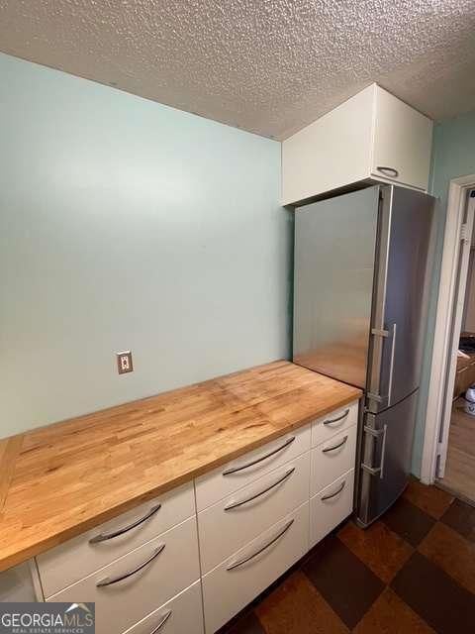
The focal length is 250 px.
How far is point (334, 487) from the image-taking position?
131 centimetres

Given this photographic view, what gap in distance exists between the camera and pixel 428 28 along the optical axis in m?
0.86

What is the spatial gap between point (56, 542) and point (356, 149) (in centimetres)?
178

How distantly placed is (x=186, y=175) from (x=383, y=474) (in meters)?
1.94

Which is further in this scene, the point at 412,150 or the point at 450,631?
the point at 412,150

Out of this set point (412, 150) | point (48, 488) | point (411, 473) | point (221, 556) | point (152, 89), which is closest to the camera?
point (48, 488)

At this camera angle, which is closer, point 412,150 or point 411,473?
point 412,150

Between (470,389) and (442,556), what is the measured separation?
1.96m

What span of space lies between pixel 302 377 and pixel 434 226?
3.79 feet

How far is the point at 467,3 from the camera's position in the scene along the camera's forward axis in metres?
0.78

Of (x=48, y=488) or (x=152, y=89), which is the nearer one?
(x=48, y=488)

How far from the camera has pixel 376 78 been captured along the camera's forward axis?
1096 mm

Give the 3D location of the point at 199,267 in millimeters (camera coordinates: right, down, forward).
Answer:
(-211, -272, 1393)

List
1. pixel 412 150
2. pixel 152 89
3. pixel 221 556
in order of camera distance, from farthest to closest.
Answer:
pixel 412 150 → pixel 152 89 → pixel 221 556

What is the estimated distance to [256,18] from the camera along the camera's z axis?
0.81 meters

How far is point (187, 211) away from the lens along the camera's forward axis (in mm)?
1327

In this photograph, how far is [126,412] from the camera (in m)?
1.17

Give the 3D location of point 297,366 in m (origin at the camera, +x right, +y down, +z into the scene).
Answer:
(0.41, 0.33, 1.71)

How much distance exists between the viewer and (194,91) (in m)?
1.14

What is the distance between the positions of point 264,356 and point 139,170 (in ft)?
4.22

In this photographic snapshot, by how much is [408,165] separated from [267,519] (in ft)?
6.02

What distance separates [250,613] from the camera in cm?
110

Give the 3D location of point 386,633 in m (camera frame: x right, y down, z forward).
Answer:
(0.60, 1.28, 1.01)
